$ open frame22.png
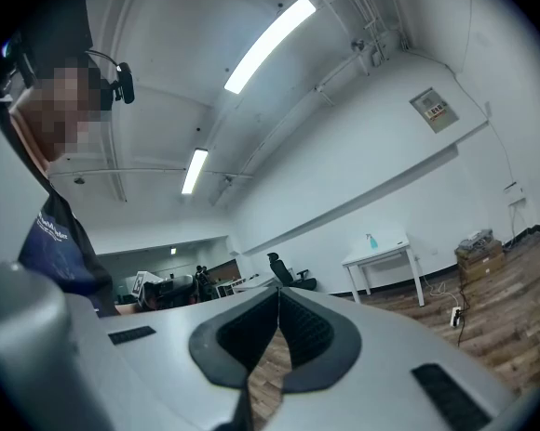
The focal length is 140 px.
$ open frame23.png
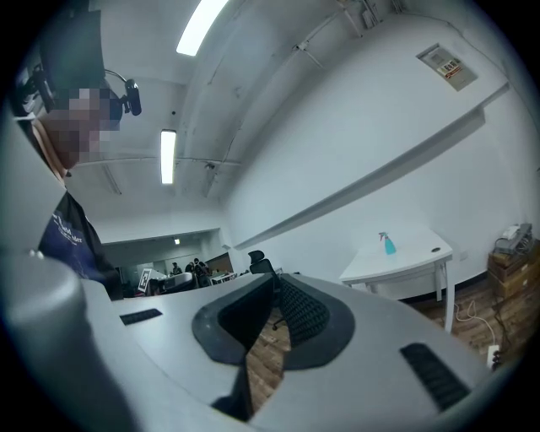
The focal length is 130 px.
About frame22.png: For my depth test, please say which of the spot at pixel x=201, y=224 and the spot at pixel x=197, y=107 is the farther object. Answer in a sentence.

Seen from the camera, of the spot at pixel x=201, y=224 and the spot at pixel x=197, y=107 the further one is the spot at pixel x=201, y=224.

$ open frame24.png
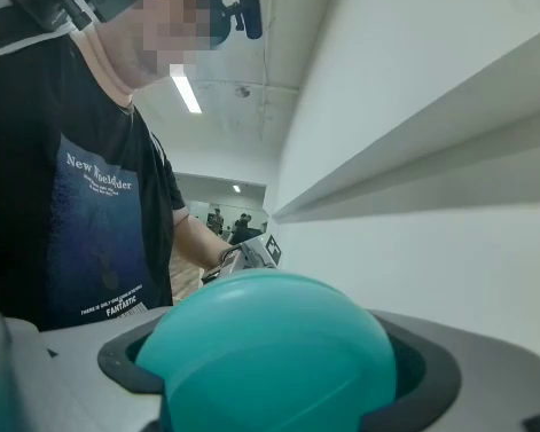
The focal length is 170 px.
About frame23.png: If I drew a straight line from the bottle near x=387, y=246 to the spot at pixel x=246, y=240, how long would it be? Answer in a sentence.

A straight line from the bottle near x=387, y=246 to the spot at pixel x=246, y=240 would be 2.40 meters long.

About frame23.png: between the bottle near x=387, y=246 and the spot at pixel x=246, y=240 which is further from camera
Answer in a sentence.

Between the bottle near x=387, y=246 and the spot at pixel x=246, y=240, the greater distance from the camera belongs to the spot at pixel x=246, y=240.

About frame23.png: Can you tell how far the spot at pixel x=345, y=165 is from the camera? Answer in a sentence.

As far as I can tell, the spot at pixel x=345, y=165 is 1.11 meters from the camera.

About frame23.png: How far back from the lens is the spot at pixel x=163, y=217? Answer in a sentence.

The z-distance from the camera to the spot at pixel x=163, y=217 is 2.50 meters.

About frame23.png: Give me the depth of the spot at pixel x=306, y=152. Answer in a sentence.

Seen from the camera, the spot at pixel x=306, y=152 lies at a depth of 1.43 meters.

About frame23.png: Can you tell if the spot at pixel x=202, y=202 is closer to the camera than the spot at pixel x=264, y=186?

No

